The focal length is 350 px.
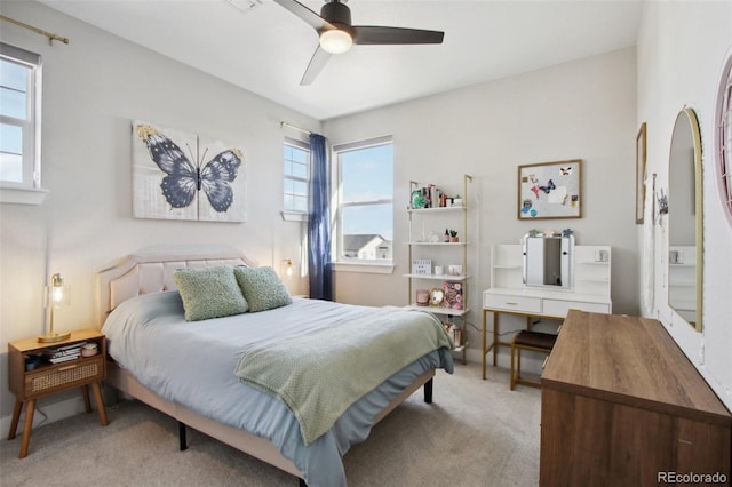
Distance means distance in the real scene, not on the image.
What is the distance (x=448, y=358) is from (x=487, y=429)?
0.53 metres

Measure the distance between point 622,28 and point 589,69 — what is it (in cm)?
43

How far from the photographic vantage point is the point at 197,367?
1.88 meters

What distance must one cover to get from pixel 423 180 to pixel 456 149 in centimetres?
48

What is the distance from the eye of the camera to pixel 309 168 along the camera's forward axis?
4.45 m

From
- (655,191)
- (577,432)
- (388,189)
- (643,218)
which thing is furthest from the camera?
(388,189)

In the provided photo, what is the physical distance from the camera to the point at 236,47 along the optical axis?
2908 mm

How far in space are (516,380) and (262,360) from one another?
7.68ft

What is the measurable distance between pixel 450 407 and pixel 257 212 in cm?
269

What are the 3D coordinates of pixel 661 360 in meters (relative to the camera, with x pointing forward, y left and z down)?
(1.28, -1.08, 0.43)

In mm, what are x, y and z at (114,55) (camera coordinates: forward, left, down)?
(2729, 1962, -1470)

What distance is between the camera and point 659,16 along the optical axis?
1.86 metres

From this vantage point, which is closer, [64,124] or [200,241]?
[64,124]

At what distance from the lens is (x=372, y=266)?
4266mm

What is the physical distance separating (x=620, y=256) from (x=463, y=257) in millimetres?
1319

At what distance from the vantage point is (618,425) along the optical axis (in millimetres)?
1014

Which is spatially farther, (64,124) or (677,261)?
(64,124)

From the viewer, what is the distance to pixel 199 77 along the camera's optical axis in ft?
10.9

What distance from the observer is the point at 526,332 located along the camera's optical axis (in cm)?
313

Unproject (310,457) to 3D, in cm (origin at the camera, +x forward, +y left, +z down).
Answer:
(143, 23, 88)

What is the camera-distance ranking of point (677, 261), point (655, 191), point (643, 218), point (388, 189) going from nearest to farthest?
point (677, 261), point (655, 191), point (643, 218), point (388, 189)

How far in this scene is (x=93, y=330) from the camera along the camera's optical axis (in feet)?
8.21
